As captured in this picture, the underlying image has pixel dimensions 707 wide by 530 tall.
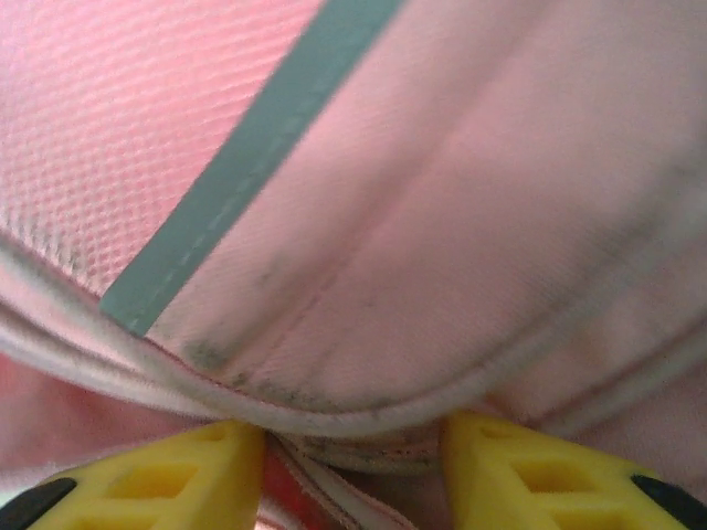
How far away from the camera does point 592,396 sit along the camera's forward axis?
93 mm

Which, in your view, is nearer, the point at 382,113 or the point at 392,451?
the point at 382,113

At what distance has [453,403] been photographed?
8.4 cm

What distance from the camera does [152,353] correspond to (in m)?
0.076

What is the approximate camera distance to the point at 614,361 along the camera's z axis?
0.293 feet

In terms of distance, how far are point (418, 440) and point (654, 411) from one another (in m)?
0.054

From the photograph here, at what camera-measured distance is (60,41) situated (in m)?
0.066

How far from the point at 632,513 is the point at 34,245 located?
0.325ft

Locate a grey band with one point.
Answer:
[243, 166]

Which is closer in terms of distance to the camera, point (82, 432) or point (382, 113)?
point (382, 113)

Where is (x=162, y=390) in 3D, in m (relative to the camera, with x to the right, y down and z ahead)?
(-0.035, 0.022, 0.080)

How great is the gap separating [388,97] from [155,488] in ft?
0.235

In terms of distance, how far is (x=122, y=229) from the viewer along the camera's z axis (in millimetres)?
73

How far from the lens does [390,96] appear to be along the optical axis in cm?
6.4

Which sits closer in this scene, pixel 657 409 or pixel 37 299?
pixel 37 299

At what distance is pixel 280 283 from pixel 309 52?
0.036 meters

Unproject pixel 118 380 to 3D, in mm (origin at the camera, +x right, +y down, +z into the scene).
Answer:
(-43, 20, 79)

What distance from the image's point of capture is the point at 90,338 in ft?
0.244
